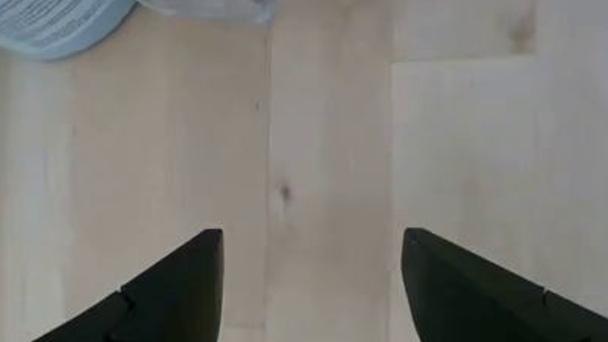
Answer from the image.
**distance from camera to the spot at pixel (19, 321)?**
about 0.226m

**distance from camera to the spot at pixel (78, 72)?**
about 0.220m

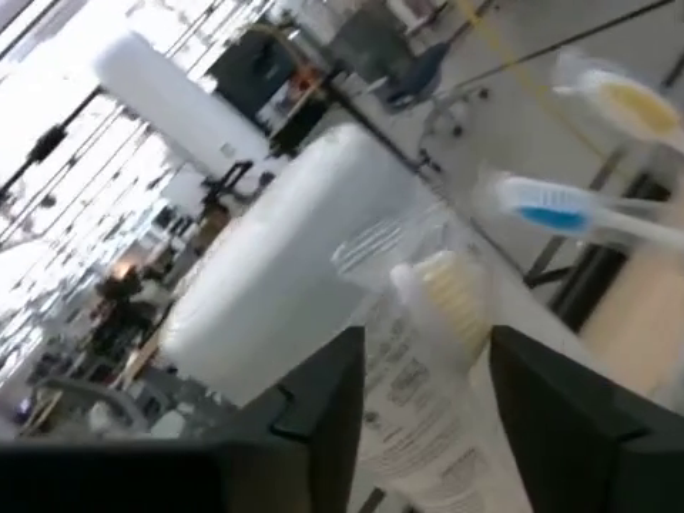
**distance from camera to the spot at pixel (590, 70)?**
about 0.133m

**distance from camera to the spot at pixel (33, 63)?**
about 3.667m

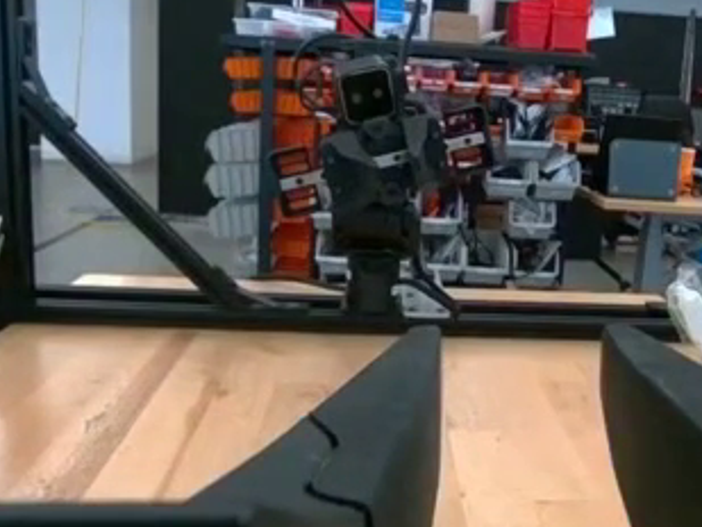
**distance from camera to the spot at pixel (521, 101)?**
about 2.313m

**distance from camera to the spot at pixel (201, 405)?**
about 0.601m

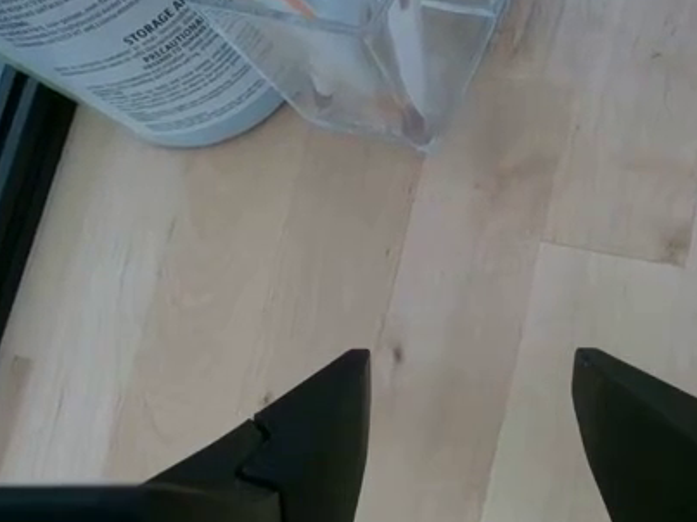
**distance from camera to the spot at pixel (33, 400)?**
about 0.242m

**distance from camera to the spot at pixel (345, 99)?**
about 0.193m

